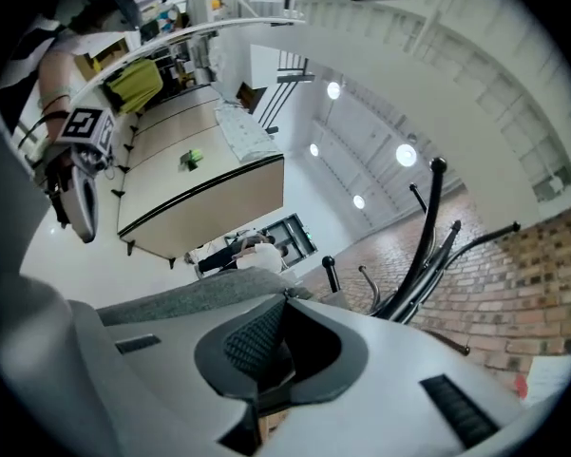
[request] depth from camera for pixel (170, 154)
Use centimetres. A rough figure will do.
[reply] 116 cm or so.
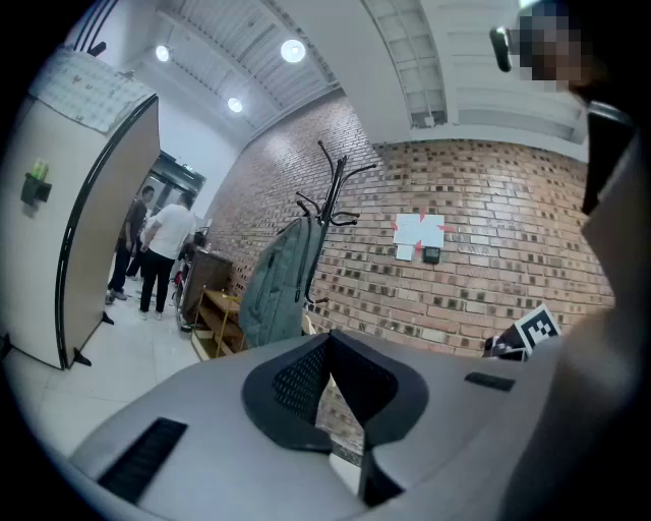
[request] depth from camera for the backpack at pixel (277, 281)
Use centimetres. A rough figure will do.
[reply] 36 cm or so.
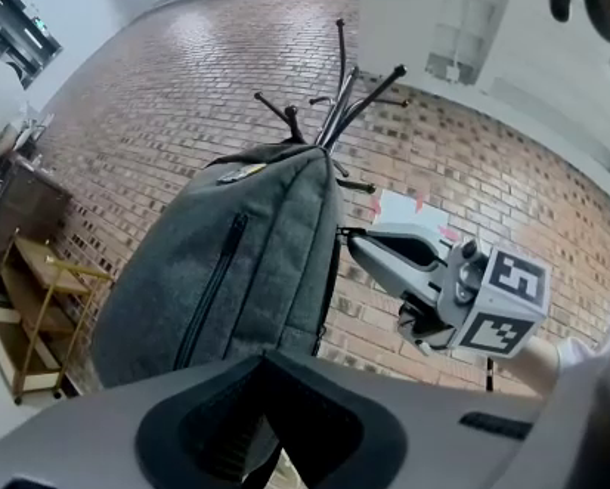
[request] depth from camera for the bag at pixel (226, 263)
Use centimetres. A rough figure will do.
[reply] 19 cm or so.
